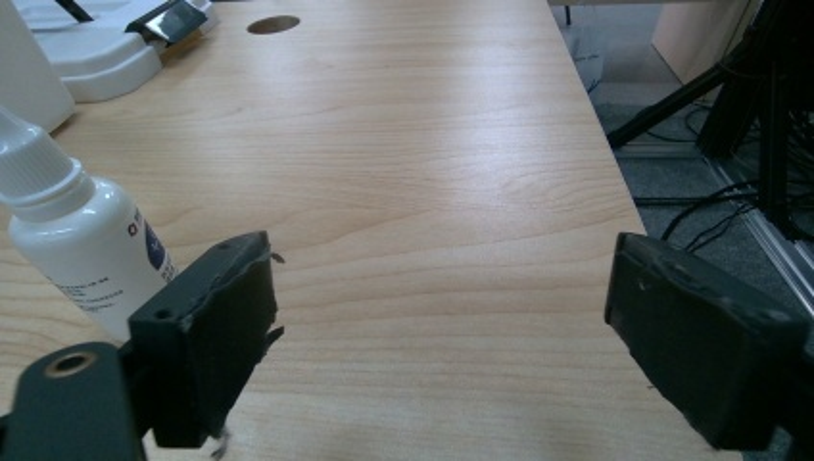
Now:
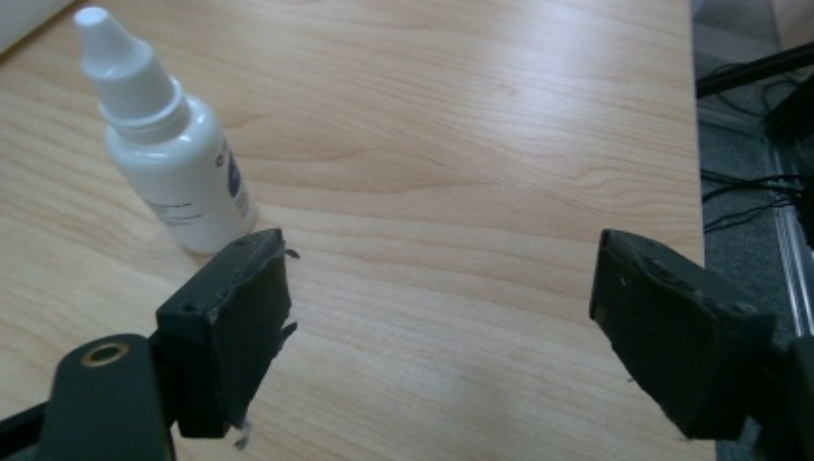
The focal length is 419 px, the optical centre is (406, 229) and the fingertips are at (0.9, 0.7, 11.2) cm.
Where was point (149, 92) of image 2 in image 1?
[42, 166]
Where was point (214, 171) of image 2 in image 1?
[127, 241]
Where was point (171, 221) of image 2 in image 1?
[92, 306]
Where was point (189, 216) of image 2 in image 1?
[109, 294]
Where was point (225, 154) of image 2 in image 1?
[139, 224]
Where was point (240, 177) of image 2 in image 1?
[165, 251]
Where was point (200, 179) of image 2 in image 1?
[112, 250]
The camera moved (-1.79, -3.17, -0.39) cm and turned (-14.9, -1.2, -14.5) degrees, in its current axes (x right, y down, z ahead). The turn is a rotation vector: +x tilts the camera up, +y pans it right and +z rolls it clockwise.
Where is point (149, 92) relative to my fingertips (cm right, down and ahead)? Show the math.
Match in image 1: (42, 166)
Lens distortion: small
With the camera's turn undone = (42, 166) rotated by (14.9, 1.2, 14.5) degrees = (63, -50)
Parallax in y = -50 − 92 = -142 px
Pixels from centre = -50 − 229 = -279 px
Depth = (focal length × move down − pixels from centre × move ahead) ÷ parallax = (419 × (-3.17) − (-279) × (-0.39)) ÷ (-142) = (-1328.23 − 108.81) ÷ (-142) = -1437.04 ÷ (-142) = 10.1 cm
Right of the camera = (x − centre x) × depth ÷ focal length = (149 − 406) × 10.1 ÷ 419 = -6.2 cm
Down from the camera = (y − centre y) × depth ÷ focal length = (92 − 229) × 10.1 ÷ 419 = -3.3 cm
Offset = (right, down, depth) − fingertips = (-6.2, -3.3, 10.1) − (0.9, 0.7, 11.2) = (-7.1, -4.0, -1.1) cm
Between the fingers? no
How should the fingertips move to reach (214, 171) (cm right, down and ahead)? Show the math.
Match in image 1: (127, 241)
Lens distortion: small
With the camera's turn undone = (127, 241) rotated by (14.9, 1.2, 14.5) degrees = (146, 59)
Parallax in y = 59 − 171 = -112 px
Pixels from centre = 59 − 229 = -170 px
Depth = (focal length × move down − pixels from centre × move ahead) ÷ parallax = (419 × (-3.17) − (-170) × (-0.39)) ÷ (-112) = (-1328.23 − 66.3) ÷ (-112) = -1394.53 ÷ (-112) = 12.5 cm
Right of the camera = (x − centre x) × depth ÷ focal length = (214 − 406) × 12.5 ÷ 419 = -5.7 cm
Down from the camera = (y − centre y) × depth ÷ focal length = (171 − 229) × 12.5 ÷ 419 = -1.7 cm
Offset = (right, down, depth) − fingertips = (-5.7, -1.7, 12.5) − (0.9, 0.7, 11.2) = (-6.6, -2.4, 1.3) cm
Between the fingers? no
